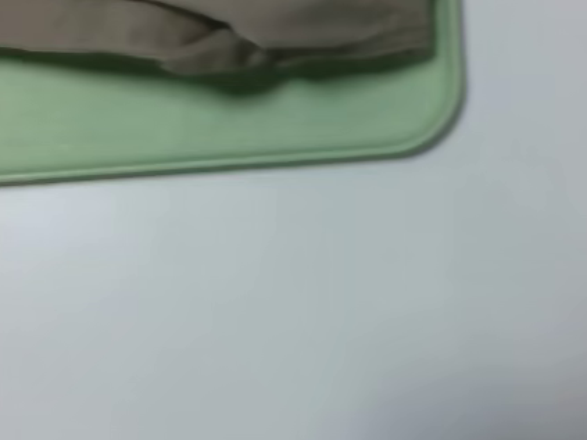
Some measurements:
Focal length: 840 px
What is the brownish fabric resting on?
The green tray
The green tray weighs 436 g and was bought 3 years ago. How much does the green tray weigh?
436 g
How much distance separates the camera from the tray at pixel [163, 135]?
15.2 inches
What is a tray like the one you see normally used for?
It is used for holding or carrying items.
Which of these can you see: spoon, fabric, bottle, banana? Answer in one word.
Fabric
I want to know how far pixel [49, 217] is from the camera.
15.4 inches
